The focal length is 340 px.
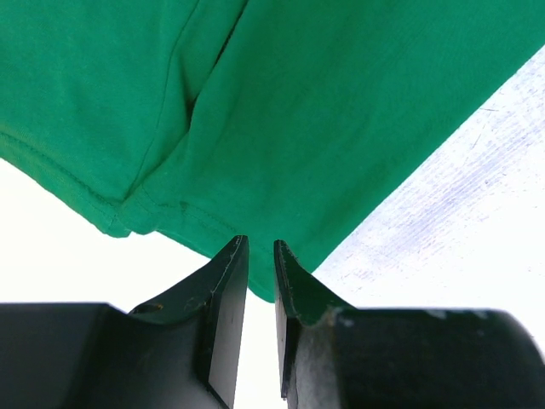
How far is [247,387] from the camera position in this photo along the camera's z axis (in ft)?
0.951

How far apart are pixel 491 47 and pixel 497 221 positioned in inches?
3.82

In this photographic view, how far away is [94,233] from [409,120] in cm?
18.4

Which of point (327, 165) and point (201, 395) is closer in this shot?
point (201, 395)

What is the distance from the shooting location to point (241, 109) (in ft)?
0.503

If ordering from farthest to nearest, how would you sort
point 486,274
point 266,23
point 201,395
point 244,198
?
point 486,274 > point 244,198 > point 266,23 > point 201,395

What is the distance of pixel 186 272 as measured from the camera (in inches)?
8.45

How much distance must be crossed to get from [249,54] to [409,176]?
0.100 m

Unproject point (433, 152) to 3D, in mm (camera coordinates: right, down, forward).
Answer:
(78, -27, 160)

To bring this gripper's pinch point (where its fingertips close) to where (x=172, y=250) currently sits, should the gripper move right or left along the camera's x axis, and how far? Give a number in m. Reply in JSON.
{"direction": "left", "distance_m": 0.055}

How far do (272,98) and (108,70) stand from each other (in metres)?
0.071

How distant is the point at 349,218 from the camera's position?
0.184 metres

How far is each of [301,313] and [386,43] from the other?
12.1 cm

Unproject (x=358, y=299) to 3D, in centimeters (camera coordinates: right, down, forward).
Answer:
(5.9, 6.1, 22.6)

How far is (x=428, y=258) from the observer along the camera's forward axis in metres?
0.204

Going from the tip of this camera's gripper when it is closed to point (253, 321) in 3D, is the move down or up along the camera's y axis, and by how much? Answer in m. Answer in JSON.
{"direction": "down", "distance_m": 0.065}

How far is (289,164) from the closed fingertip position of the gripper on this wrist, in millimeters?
46

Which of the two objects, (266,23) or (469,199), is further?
(469,199)

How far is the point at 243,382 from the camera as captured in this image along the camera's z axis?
28.6cm

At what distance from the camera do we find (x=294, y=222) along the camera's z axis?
0.187 metres

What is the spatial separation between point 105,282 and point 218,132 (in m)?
0.142

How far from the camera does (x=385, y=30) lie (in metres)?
0.137

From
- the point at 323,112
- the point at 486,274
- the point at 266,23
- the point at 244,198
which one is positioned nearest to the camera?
the point at 266,23

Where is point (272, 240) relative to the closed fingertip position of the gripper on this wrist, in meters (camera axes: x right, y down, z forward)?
(0.006, 0.001, 0.044)

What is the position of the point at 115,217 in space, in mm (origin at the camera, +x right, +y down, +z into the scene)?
(-77, 5, 166)

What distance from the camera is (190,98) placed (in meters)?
0.143

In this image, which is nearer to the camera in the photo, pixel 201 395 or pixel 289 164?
pixel 201 395
